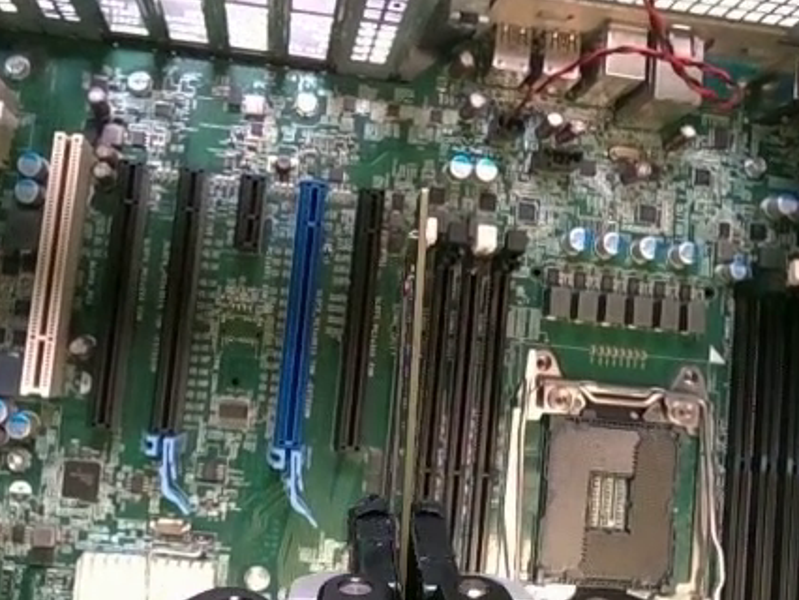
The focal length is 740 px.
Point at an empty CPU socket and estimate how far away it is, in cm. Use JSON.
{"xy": [610, 494], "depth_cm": 26.1}
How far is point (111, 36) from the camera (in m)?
0.253
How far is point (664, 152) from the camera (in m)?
0.274
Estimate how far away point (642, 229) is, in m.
0.271
